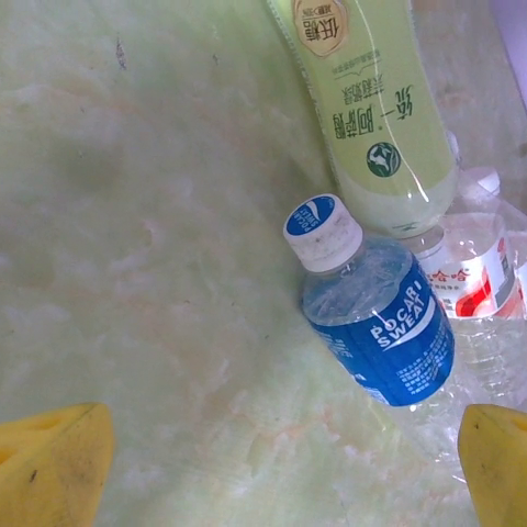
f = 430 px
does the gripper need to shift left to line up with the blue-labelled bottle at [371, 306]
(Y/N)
N
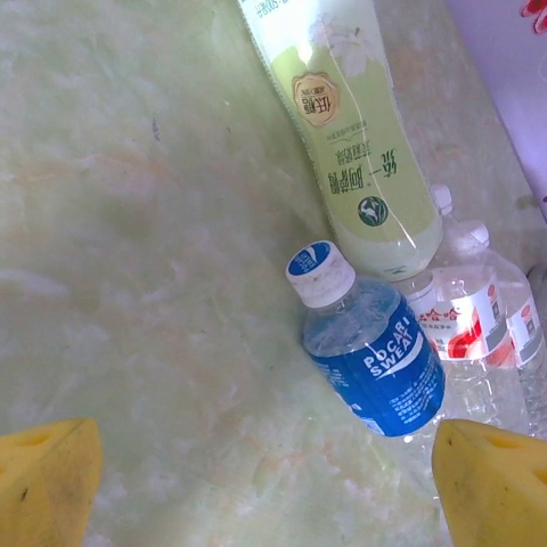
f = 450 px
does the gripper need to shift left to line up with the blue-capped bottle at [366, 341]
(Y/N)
N
